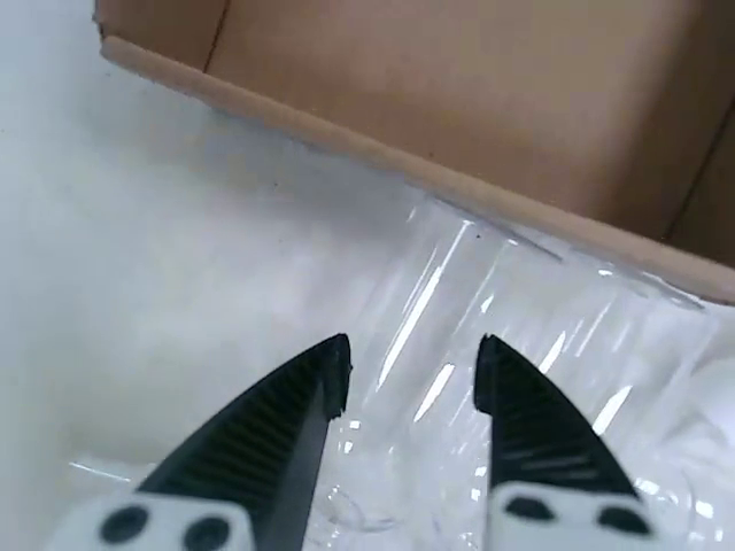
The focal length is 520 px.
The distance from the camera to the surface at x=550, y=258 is 164 millimetres.
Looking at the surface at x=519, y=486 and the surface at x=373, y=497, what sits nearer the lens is the surface at x=519, y=486.
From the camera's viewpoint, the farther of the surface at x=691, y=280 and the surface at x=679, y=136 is the surface at x=679, y=136.
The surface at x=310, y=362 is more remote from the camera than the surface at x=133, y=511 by 48 millimetres.
